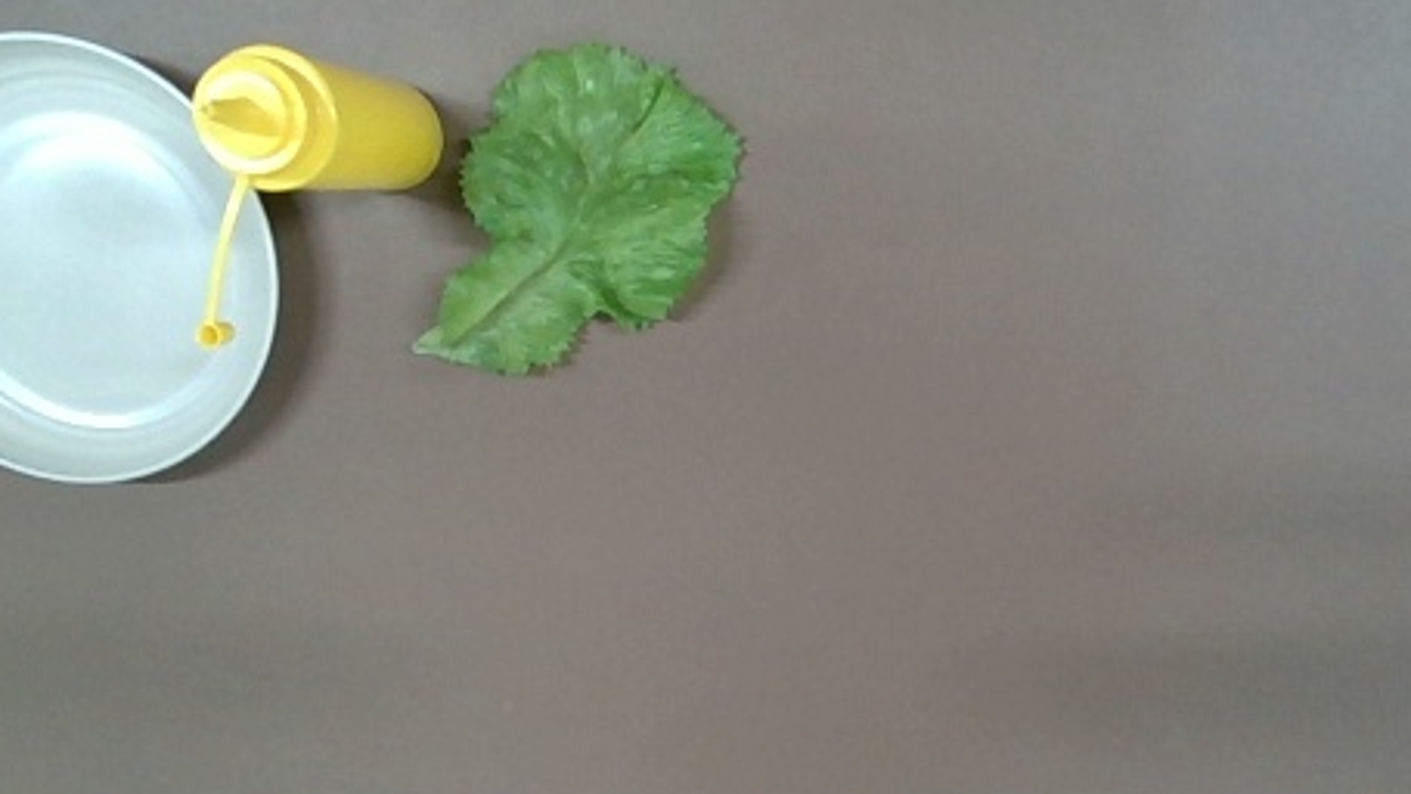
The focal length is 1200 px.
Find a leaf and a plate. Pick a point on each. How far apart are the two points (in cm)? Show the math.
Leaf: pixel (596, 172), depth ≈ 52.5 cm
Plate: pixel (32, 196), depth ≈ 54.4 cm
Difference across the image ≈ 26.2 cm
Depth difference = 54.4 - 52.5 = 1.9 cm
Total distance = √(difference across the image² + depth difference²) = √(26.2² + 1.9²) = 26.3 cm
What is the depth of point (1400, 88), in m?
0.517
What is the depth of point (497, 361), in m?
0.552
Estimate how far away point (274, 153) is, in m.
0.392
